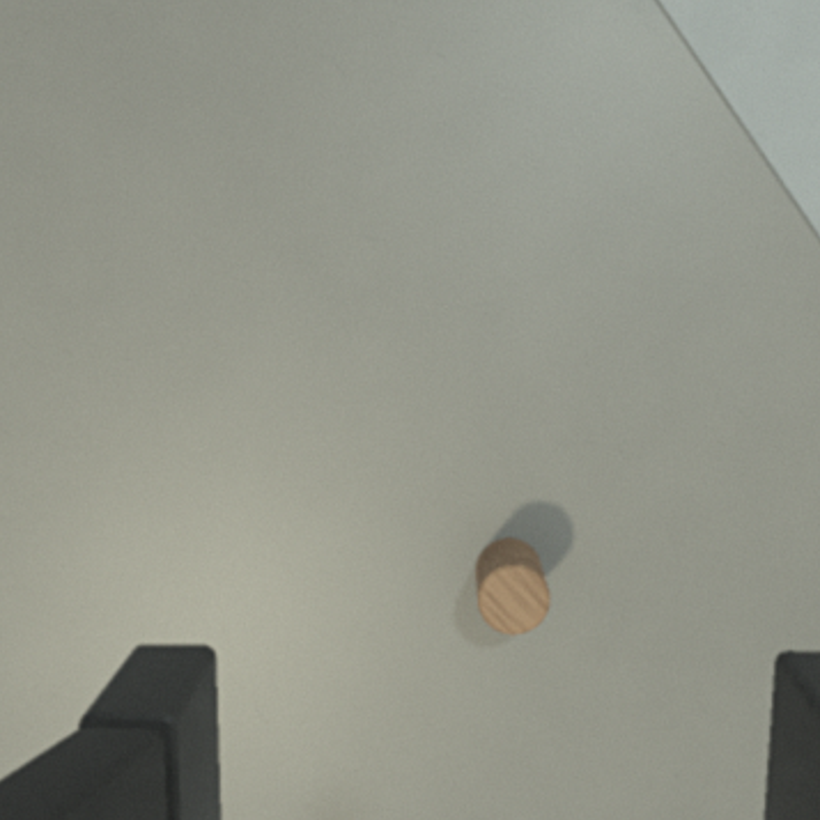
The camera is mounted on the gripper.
<question>What is the forward (approach-axis) distance from the jaw tips to the cylinder?
(1) 29.1cm
(2) 10.7cm
(3) 17.7cm
(4) 6.5cm</question>
<answer>(1)</answer>
<question>The cylinder sideways from the fingers: how far?</question>
<answer>right: 1.5cm</answer>
<question>With respect to the gripper, is the point at column 419, row 421 located on the left or on the right?
(1) left
(2) right</question>
<answer>(1)</answer>
